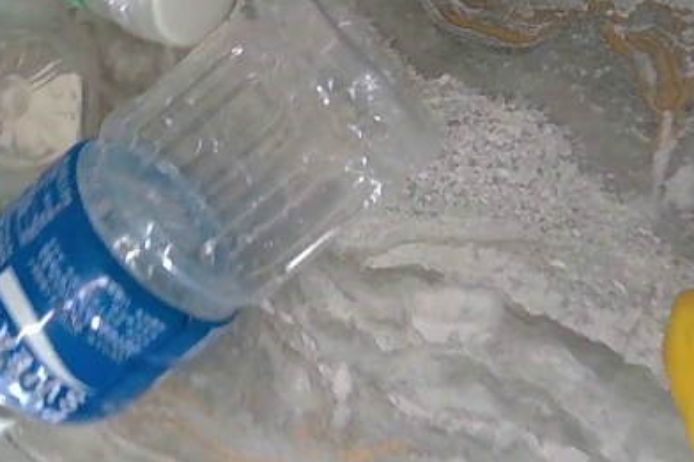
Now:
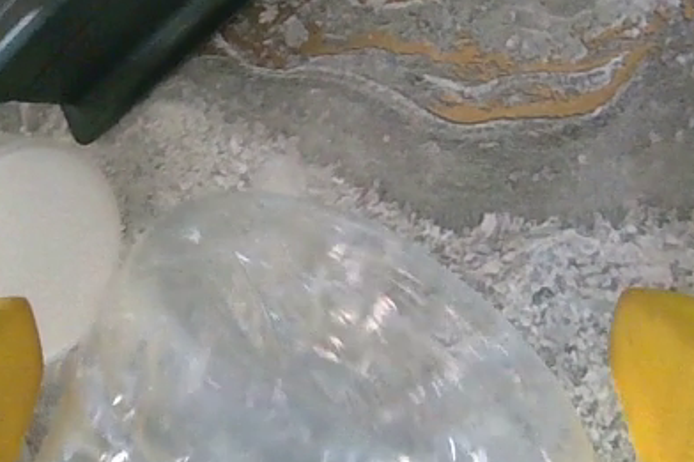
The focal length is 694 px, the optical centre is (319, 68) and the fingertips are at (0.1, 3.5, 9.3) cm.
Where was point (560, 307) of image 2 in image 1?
[460, 131]
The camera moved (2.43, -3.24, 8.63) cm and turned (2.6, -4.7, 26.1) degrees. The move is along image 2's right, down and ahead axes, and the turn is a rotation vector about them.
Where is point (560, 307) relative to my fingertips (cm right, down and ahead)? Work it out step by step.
In image 1: (460, 131)
Lens distortion: small
Corrected for the turn = (460, 131) rotated by (-2.6, 4.7, -26.1) degrees = (540, 80)
Parallax in y = 80 - 307 = -227 px
Pixels from centre = 80 - 68 = 12 px
Depth = (focal length × move down - pixels from centre × move ahead) / parallax = (694 × (-3.24) - 12 × 8.63) / (-227) = (-2248.56 - 103.56) / (-227) = -2352.12 / (-227) = 10.4 cm
Right of the camera = (x - centre x) × depth / focal length = (560 - 319) × 10.4 / 694 = 3.6 cm
Down from the camera = (y - centre y) × depth / focal length = (307 - 68) × 10.4 / 694 = 3.6 cm
From the fingertips = (right, down, depth) - fingertips = (3.6, 3.6, 10.4) - (0.1, 3.5, 9.3) = (3.5, 0.1, 1.1) cm
Would the fingertips close on that exact spot? maybe
